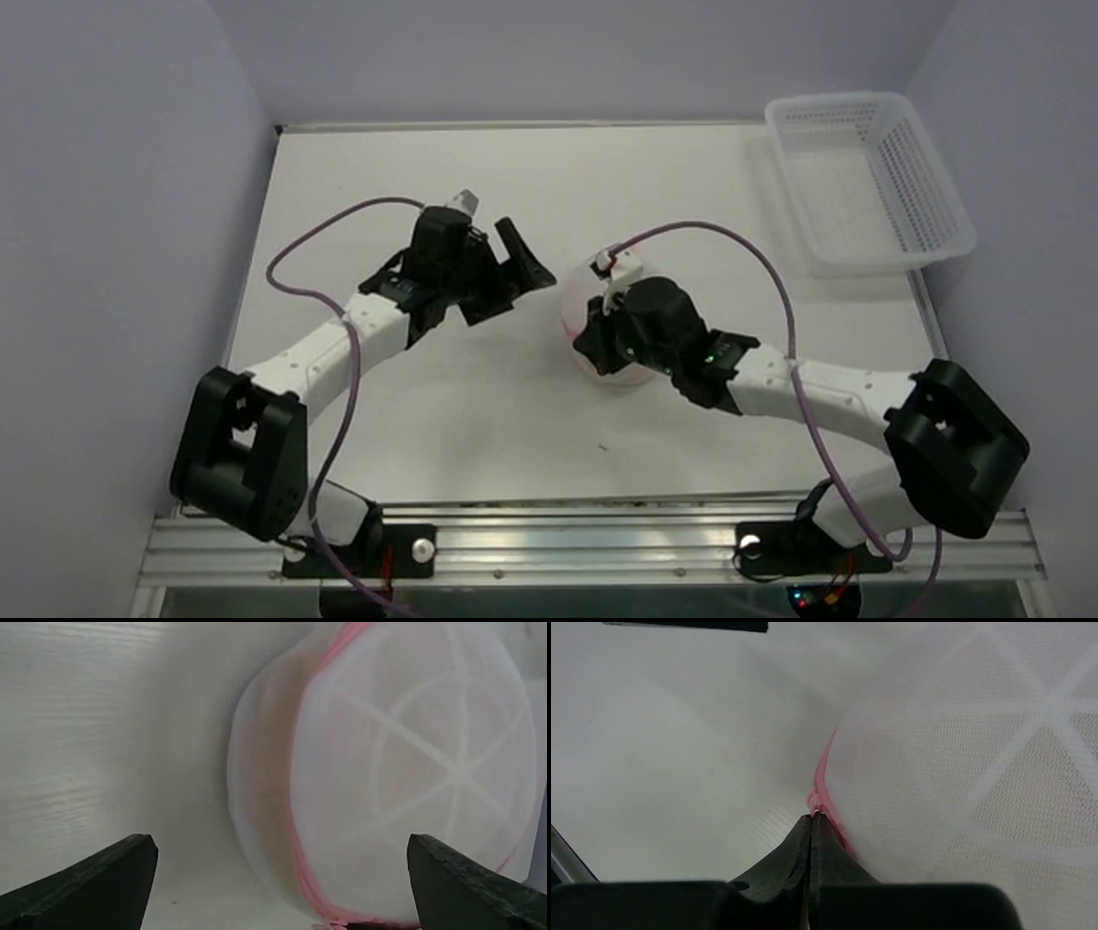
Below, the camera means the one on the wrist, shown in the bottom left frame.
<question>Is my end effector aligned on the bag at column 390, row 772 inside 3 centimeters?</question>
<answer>No</answer>
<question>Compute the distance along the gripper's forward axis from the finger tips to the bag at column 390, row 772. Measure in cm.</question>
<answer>5.9 centimeters</answer>
